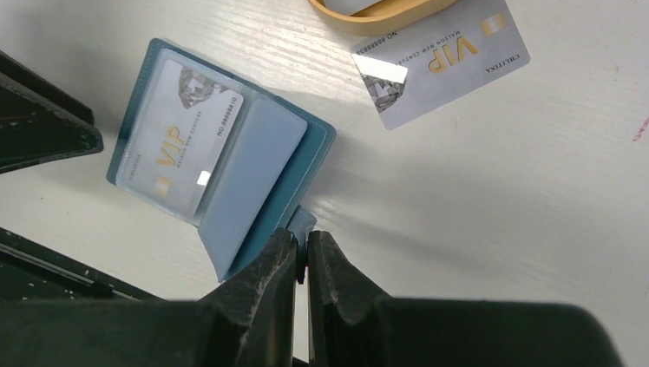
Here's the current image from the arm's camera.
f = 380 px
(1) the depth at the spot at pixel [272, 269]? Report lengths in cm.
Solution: It's about 9.6 cm away.
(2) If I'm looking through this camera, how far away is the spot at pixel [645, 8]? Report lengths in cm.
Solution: Maybe 19.7 cm.
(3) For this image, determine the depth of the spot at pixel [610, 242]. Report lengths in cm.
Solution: Roughly 21.6 cm from the viewpoint.
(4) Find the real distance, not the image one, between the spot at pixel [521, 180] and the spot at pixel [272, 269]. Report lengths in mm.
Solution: Straight line: 178 mm.
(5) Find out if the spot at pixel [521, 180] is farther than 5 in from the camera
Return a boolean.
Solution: true
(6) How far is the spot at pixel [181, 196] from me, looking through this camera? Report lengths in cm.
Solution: Maybe 24.5 cm.
